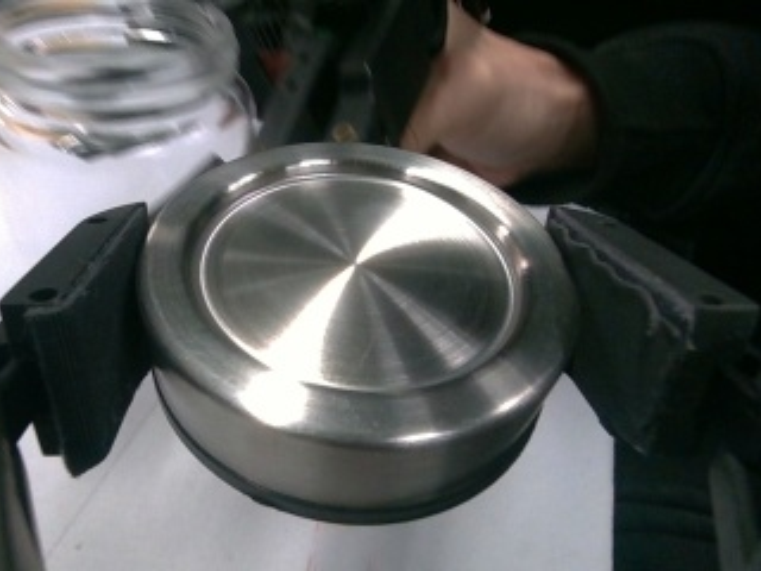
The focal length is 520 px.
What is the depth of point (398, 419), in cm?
7.2
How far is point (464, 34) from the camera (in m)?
0.178
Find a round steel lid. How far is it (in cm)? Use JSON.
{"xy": [357, 291], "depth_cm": 9.1}
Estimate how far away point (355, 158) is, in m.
0.116
